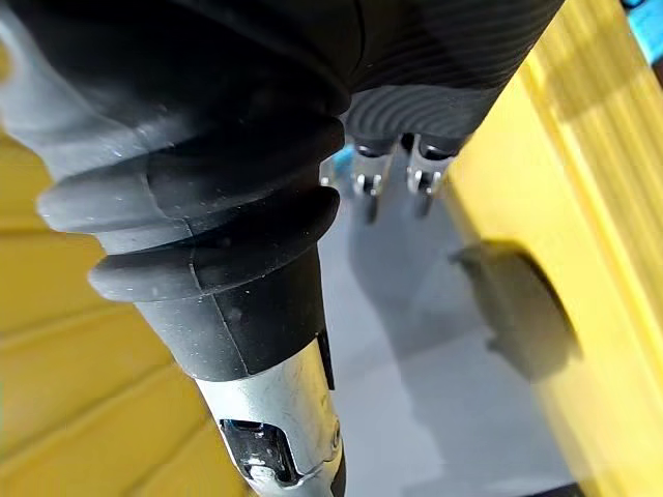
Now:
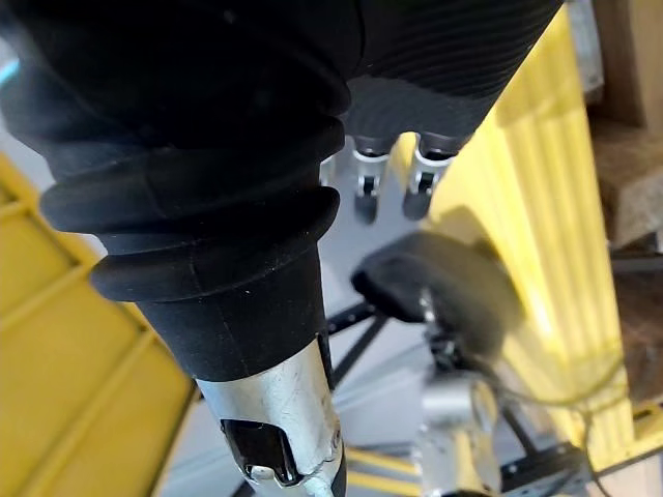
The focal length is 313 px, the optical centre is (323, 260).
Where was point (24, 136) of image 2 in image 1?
on the gripper
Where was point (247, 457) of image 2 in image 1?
on the gripper
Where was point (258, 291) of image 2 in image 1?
on the gripper
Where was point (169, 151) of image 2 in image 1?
on the gripper
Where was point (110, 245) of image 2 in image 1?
on the gripper
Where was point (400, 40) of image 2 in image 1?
on the gripper
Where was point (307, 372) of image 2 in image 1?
on the gripper
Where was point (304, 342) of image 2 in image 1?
on the gripper
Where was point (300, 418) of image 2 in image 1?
moved
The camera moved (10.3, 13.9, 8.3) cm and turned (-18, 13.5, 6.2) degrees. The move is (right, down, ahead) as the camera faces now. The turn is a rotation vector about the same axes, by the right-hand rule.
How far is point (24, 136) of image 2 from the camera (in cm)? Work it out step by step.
Match in image 1: it moves with the camera, so can't triangulate
Estimated depth: about 5.0 cm
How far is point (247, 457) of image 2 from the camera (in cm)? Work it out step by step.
Match in image 1: it moves with the camera, so can't triangulate
Estimated depth: about 9.6 cm
